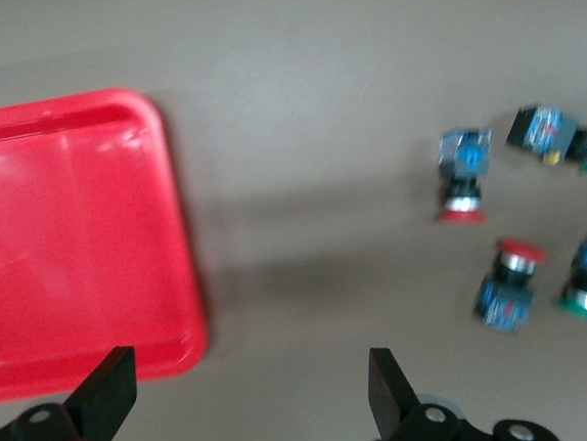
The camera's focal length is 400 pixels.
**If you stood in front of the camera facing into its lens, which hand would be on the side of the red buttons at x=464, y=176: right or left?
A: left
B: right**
A

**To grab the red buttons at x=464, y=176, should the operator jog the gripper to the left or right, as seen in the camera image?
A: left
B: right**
B

